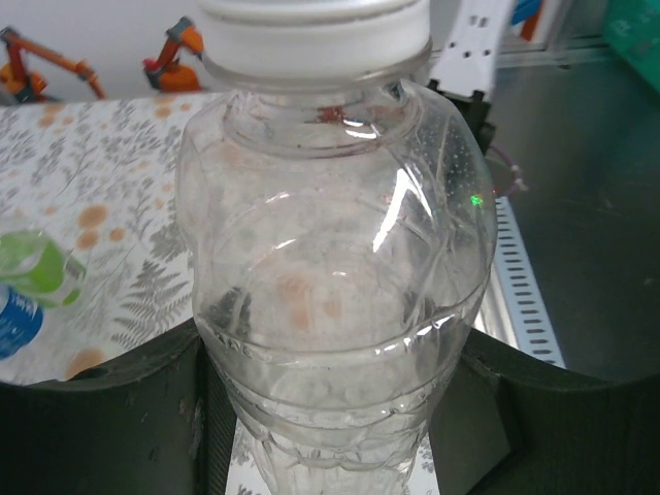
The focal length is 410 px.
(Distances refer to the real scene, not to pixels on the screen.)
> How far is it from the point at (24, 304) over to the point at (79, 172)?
roughly 29.9cm
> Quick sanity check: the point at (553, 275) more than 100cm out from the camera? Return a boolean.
false
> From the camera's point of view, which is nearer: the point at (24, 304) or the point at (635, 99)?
the point at (24, 304)
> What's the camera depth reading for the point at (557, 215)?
roughly 50.5cm
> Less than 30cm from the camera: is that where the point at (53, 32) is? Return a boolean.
false
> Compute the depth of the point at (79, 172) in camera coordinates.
roughly 60.3cm
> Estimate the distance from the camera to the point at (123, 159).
roughly 61.2cm
